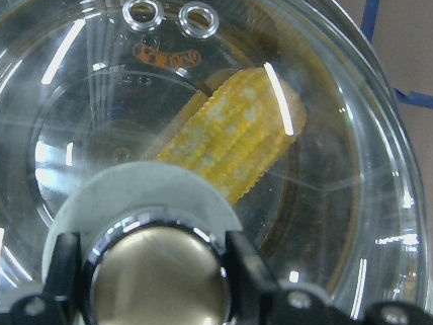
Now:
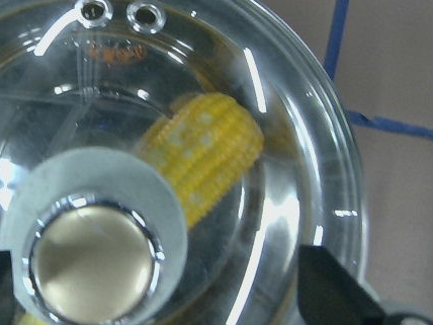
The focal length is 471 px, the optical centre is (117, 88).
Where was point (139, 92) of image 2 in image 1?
[175, 69]
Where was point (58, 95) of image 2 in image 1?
[94, 72]
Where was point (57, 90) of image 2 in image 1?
[93, 67]
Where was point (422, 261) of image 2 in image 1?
out of view
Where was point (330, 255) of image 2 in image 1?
on the gripper
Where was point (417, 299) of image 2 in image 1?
out of view
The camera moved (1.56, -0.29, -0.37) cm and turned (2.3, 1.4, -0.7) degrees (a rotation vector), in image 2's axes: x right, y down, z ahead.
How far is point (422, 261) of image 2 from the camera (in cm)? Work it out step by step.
Same point in image 1: out of view, so can't triangulate
Depth: about 35.1 cm
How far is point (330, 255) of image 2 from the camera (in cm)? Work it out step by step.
Same point in image 1: it moves with the camera, so can't triangulate
Depth: about 13.5 cm
